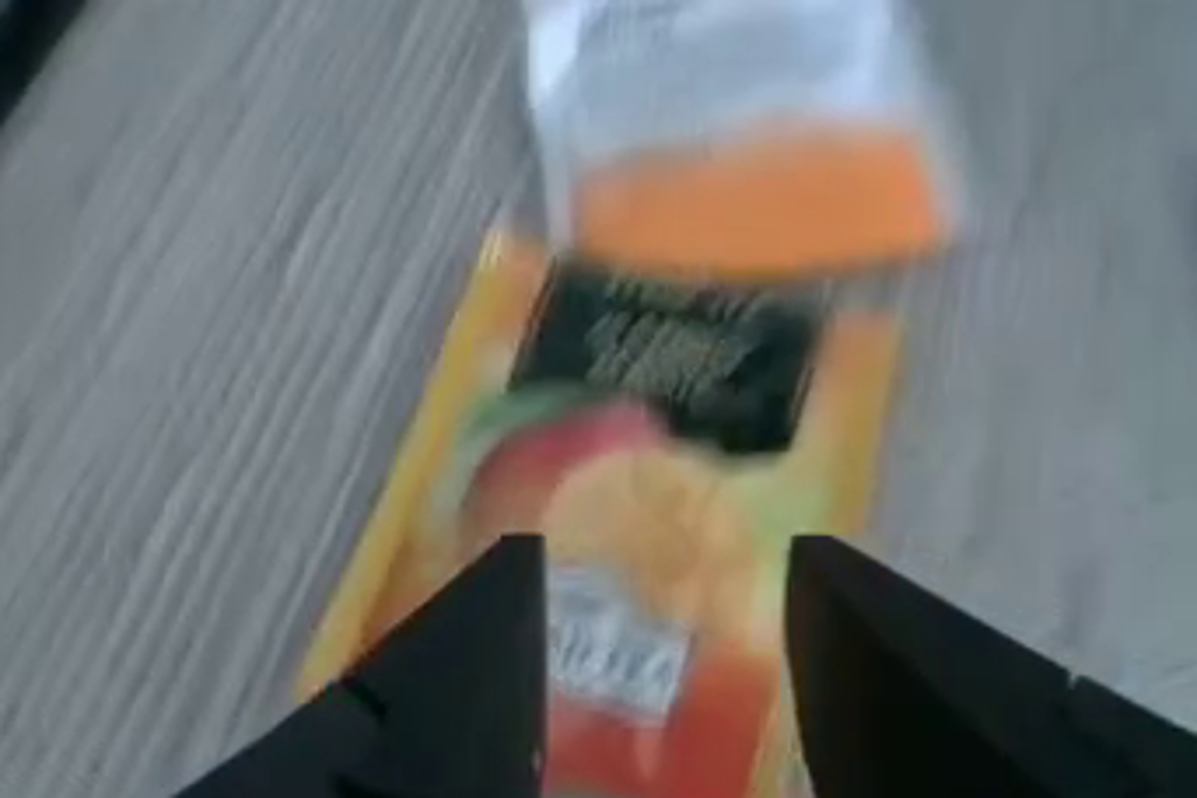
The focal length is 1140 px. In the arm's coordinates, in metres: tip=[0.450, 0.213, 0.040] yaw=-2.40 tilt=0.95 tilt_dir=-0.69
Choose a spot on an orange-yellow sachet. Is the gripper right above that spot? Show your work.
Orange-yellow sachet: at (638, 530)
Spot straight below the gripper: (720, 703)
Gap right in the picture ≈ -0.009 m
Gap up in the picture ≈ 0.023 m
Picture right, in the arm's axes = (cos(yaw), sin(yaw)) = (cos(-2.40), sin(-2.40)) = (-0.737, -0.675)
Picture up, in the arm's axes = (-sin(yaw), cos(yaw)) = (0.675, -0.737)
Move = gap right × picture right + gap up × picture up = -0.009 × (-0.737, -0.675) + 0.023 × (0.675, -0.737) = (0.022, -0.011) m
Target = tip + move = (0.450, 0.213) + (0.022, -0.011) = (0.472, 0.202) m
Distance to move = √(0.022² + (-0.011)²) = 0.025 m
Lined up (within 0.02 m)? 0.025 ≥ 0.02, so no
